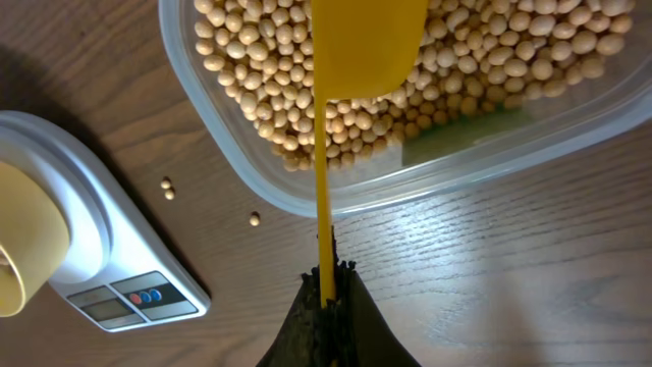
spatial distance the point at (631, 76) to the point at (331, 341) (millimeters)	114
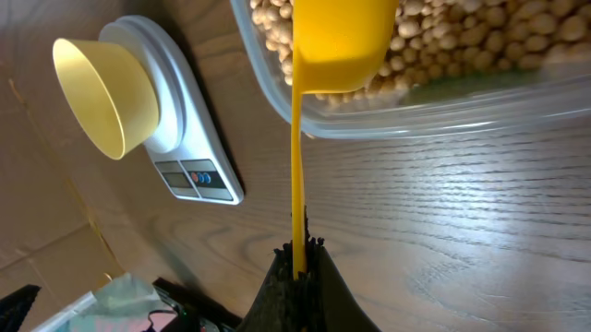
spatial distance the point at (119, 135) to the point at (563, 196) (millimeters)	385
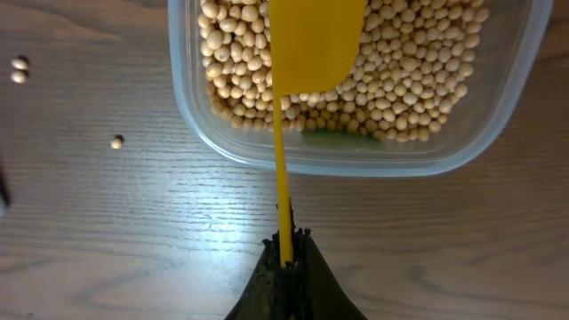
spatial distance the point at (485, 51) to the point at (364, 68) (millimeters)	58
